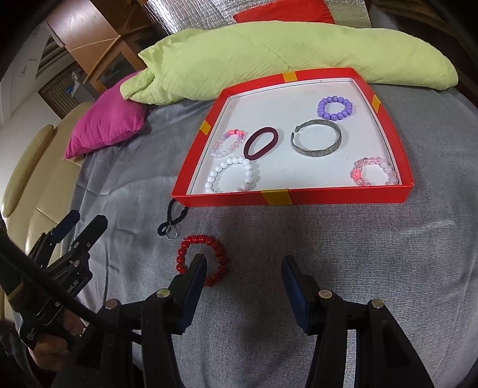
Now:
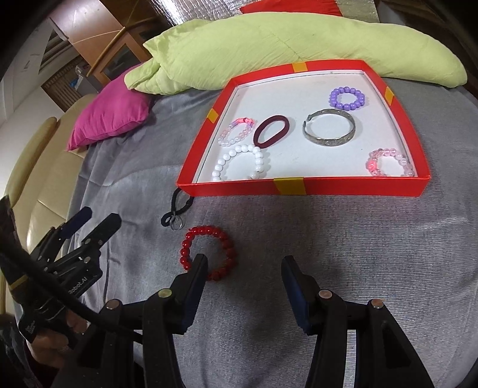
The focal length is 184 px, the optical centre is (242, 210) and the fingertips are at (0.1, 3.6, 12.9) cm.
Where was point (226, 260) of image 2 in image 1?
[218, 267]
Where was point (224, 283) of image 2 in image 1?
[217, 288]
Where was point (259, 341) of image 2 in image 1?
[250, 342]
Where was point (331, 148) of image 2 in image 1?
[317, 158]
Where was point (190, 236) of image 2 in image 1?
[185, 244]
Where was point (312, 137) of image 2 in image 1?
[299, 148]
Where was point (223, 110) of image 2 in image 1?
[215, 122]
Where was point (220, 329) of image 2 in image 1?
[214, 331]
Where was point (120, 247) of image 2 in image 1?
[119, 256]
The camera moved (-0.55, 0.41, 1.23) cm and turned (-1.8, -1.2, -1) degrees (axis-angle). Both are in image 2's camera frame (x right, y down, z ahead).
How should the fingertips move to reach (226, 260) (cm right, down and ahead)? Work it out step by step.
Same point in image 1: (218, 267)
Lens distortion: small
Without the rotation = (218, 267) rotated by (1.8, 1.2, 1) degrees = (221, 260)
Disparity in x = 221 − 226 = -5 px, too small to triangulate
Estimated depth ≈ 16.2 cm
Right of the camera = (x − centre x) × depth ÷ focal length = (226 − 242) × 16.2 ÷ 184 = -1.4 cm
Down from the camera = (y − centre y) × depth ÷ focal length = (260 − 210) × 16.2 ÷ 184 = 4.4 cm
From the fingertips = (right, down, depth) − fingertips = (-1.4, 4.4, 16.2) − (0.1, 3.6, 12.9) = (-1.5, 0.8, 3.3) cm
Between the fingers? no
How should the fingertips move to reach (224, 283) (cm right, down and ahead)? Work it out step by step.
Same point in image 1: (217, 288)
Lens distortion: small
Without the rotation = (217, 288) rotated by (1.8, 1.2, 1) degrees = (220, 281)
Disparity in x = 220 − 224 = -4 px, too small to triangulate
Estimated depth ≈ 15.7 cm
Right of the camera ≈ -1.6 cm
Down from the camera ≈ 6.6 cm
From the fingertips = (right, down, depth) − fingertips = (-1.6, 6.6, 15.7) − (0.1, 3.6, 12.9) = (-1.7, 3.0, 2.8) cm
Between the fingers? no
